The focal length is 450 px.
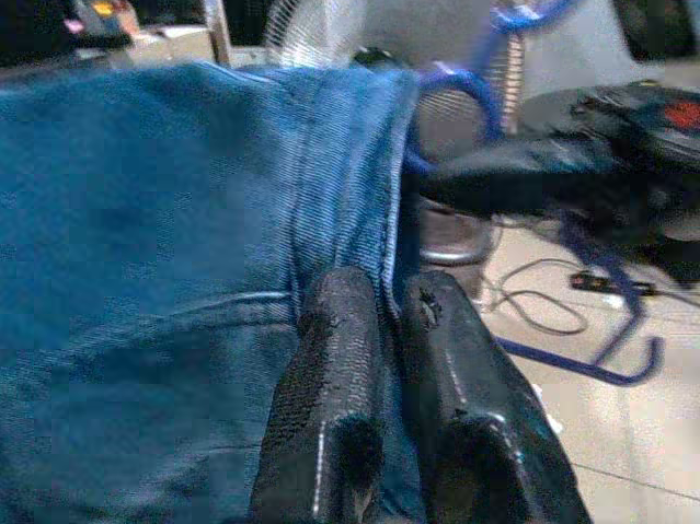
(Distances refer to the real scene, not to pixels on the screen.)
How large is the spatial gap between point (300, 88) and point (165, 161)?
45 millimetres

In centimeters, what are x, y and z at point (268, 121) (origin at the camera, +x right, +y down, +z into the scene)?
(-2.3, -4.0, 12.7)

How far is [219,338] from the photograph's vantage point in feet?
0.385

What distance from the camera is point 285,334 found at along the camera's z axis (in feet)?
0.362

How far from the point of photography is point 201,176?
0.127 m

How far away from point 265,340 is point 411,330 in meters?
0.049

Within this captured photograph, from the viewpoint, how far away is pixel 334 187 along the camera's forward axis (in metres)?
0.114

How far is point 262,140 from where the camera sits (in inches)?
4.92

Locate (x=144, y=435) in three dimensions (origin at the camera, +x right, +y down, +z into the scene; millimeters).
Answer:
(-59, 50, 127)

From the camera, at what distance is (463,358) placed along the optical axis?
6.7 cm

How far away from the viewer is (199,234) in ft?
0.408

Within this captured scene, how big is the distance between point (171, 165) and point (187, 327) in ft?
0.155

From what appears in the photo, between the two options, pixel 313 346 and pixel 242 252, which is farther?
pixel 242 252

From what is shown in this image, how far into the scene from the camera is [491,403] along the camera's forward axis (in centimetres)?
6.1

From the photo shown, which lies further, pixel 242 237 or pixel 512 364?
pixel 242 237

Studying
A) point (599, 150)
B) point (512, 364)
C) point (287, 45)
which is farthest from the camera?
point (287, 45)

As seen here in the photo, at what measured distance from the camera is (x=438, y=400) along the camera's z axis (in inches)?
2.44

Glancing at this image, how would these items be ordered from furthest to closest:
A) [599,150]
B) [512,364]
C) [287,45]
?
[287,45] → [599,150] → [512,364]

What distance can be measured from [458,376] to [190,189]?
96mm

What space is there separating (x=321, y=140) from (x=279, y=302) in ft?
0.149

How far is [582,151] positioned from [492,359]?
13.8cm

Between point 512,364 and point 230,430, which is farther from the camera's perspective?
point 230,430

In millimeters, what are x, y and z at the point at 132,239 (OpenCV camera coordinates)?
(-63, -7, 128)
